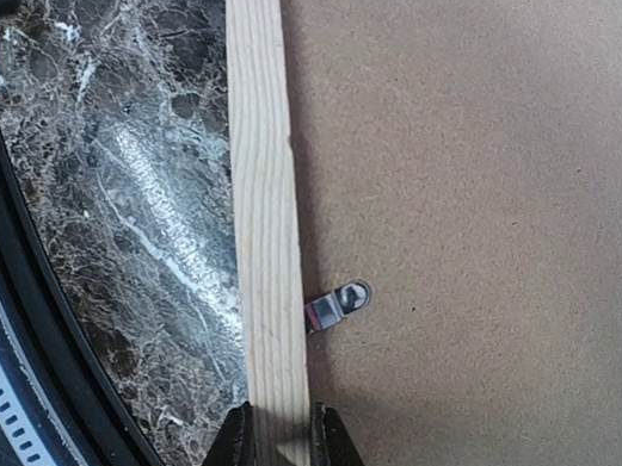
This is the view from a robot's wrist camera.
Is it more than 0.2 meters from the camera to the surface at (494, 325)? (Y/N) N.
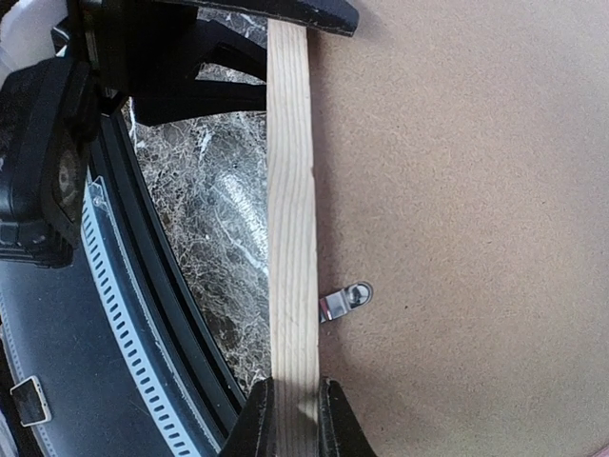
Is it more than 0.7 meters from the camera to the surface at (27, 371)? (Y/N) N.
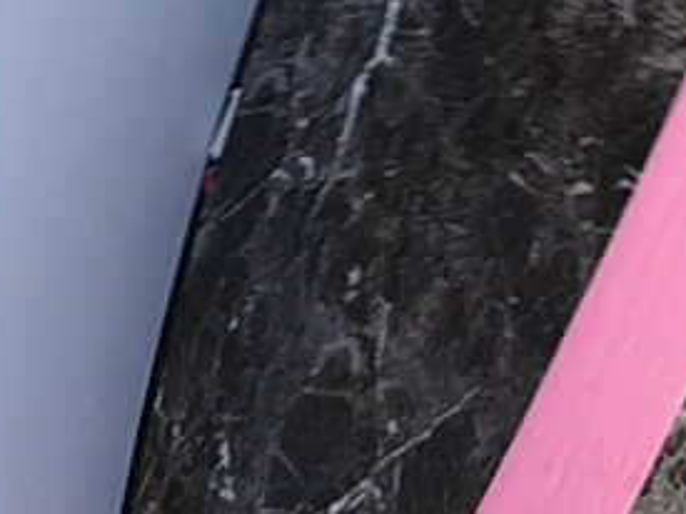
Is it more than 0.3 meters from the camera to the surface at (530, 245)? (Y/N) Y.
